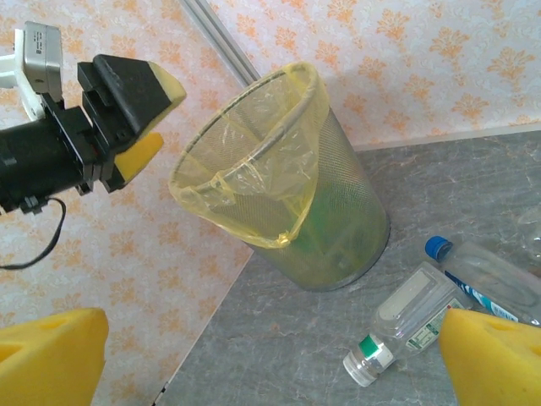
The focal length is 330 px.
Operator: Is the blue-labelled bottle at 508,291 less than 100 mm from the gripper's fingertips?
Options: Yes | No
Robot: No
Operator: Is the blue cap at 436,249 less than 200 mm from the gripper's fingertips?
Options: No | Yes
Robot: No
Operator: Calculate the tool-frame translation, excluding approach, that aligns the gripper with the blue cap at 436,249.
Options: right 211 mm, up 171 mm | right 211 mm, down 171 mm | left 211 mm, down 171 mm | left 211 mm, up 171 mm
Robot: right 211 mm, down 171 mm
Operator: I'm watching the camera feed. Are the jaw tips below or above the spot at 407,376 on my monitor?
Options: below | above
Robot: above
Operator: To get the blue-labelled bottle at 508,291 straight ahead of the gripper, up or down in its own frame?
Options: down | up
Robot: down
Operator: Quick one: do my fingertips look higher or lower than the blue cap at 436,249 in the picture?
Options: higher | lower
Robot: lower
